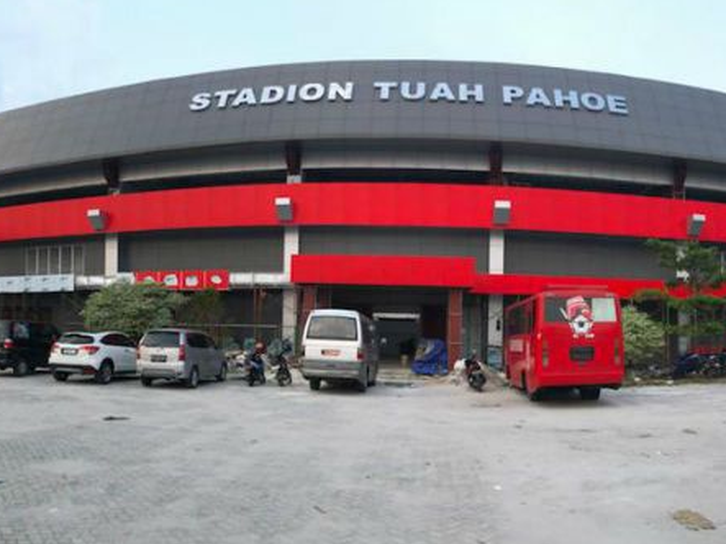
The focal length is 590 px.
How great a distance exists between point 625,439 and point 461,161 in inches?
823

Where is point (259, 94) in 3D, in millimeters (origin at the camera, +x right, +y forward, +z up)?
(-4995, 29973, 8731)

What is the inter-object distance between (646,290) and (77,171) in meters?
30.9

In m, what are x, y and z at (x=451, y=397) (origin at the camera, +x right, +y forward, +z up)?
(2.56, 16.55, -3.60)

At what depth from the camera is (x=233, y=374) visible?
21.9 metres

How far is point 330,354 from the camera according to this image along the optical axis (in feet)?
55.6

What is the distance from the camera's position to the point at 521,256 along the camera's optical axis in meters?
27.8

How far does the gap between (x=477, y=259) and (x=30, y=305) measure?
25889 mm

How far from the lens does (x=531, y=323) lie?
15.0 meters

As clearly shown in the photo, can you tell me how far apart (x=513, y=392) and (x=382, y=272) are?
9273mm

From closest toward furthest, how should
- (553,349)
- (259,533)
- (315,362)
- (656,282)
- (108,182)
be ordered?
(259,533) < (553,349) < (315,362) < (656,282) < (108,182)

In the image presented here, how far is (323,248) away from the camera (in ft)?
92.2

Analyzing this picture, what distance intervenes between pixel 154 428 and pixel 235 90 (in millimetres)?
23401

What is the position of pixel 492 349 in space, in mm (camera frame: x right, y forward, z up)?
(5780, 25569, -3460)

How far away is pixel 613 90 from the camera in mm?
29129

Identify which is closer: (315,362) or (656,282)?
(315,362)

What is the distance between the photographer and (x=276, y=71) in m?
30.4

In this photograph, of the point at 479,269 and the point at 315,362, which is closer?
the point at 315,362

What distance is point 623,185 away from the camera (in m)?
29.7

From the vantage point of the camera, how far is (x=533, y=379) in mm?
14409

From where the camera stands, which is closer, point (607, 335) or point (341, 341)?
point (607, 335)

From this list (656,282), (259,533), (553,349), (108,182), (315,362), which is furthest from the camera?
(108,182)

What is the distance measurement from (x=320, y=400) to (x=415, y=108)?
1722cm
